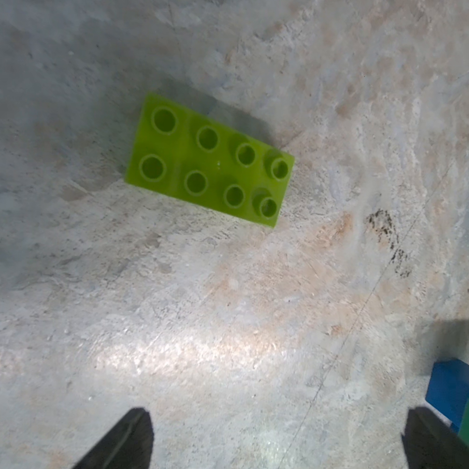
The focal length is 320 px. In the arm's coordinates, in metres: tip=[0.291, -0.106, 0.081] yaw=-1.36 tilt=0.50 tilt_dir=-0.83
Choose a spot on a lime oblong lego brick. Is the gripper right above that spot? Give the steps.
Lime oblong lego brick: at (198, 161)
Spot straight below the gripper: (215, 314)
Error right in the image ≈ -0.009 m
Error up in the image ≈ 0.071 m
Image right, in the arm's axes = (cos(yaw), sin(yaw)) = (cos(-1.36), sin(-1.36)) = (0.209, -0.978)
Image up, in the arm's axes = (-sin(yaw), cos(yaw)) = (0.978, 0.209)
Move = error right × image right + error up × image up = -0.009 × (0.209, -0.978) + 0.071 × (0.978, 0.209) = (0.068, 0.024) m
Target = tip + move = (0.291, -0.106) + (0.068, 0.024) = (0.359, -0.082) m
Length of the move = √(0.068² + 0.024²) = 0.072 m
Lined up (within 0.02 m)? 0.072 ≥ 0.02, so no
